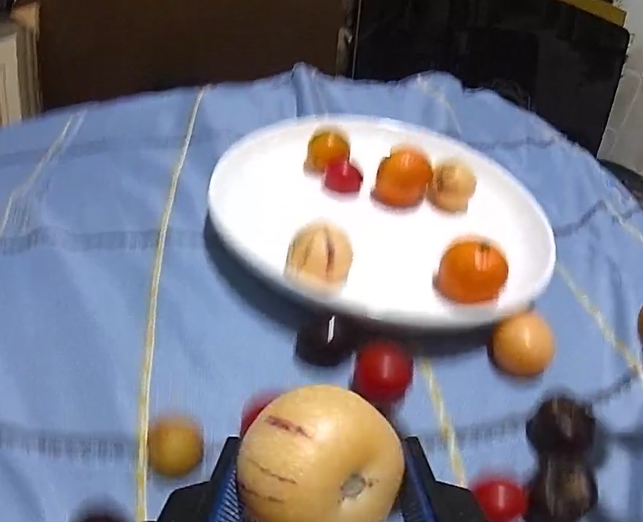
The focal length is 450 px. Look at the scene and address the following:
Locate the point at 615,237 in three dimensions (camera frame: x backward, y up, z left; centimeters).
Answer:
(-37.9, 3.5, -28.9)

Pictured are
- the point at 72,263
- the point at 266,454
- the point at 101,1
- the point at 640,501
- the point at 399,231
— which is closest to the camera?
the point at 266,454

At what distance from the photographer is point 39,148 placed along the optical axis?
1.410 ft

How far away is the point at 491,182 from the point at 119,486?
0.37 metres

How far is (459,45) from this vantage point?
1.16 meters

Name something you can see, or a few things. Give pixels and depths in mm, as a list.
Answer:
- pale yellow fruit [319, 468]: 88 mm

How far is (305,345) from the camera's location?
23.8cm

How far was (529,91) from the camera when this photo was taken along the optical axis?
1280 mm

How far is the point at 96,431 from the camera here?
199 millimetres

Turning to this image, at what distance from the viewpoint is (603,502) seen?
0.19 m

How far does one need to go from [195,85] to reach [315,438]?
1256mm

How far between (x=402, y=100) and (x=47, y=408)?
52.0cm

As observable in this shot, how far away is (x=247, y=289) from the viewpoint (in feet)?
0.94

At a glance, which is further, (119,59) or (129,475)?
(119,59)

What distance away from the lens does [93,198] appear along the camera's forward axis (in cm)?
35.5

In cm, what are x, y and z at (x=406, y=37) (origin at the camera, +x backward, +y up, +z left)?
(-113.5, 63.2, -23.2)

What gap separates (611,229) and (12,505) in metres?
0.50

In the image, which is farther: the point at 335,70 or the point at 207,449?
the point at 335,70
